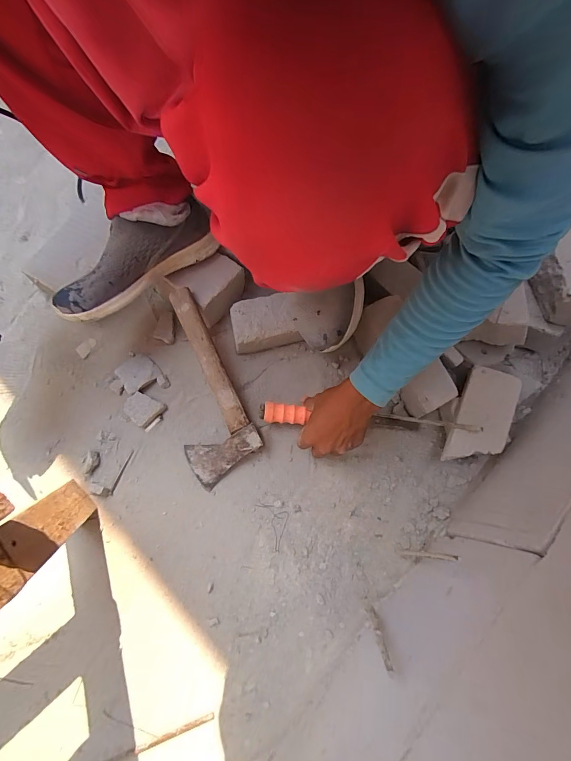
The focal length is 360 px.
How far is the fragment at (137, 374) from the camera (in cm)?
63.4
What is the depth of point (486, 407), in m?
0.531
